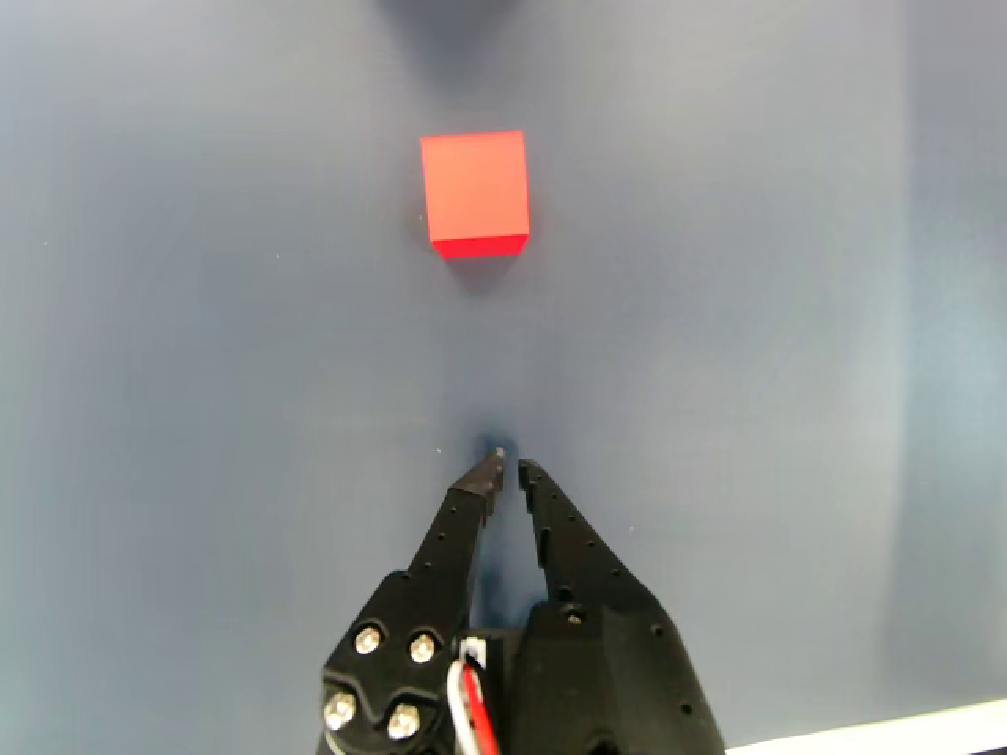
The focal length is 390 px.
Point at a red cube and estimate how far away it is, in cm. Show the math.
Location: (474, 189)
Edges: (425, 198), (527, 191)
Span in the image = sqrt((527 - 425)**2 + (198 - 191)**2) = 102 px
Actual span ~ 3.1 cm
Depth = focal length * actual span / span in the image = 390 * 3.1 / 102 = 11.9 cm
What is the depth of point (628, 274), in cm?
15.5
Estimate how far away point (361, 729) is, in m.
0.065
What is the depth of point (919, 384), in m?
0.157
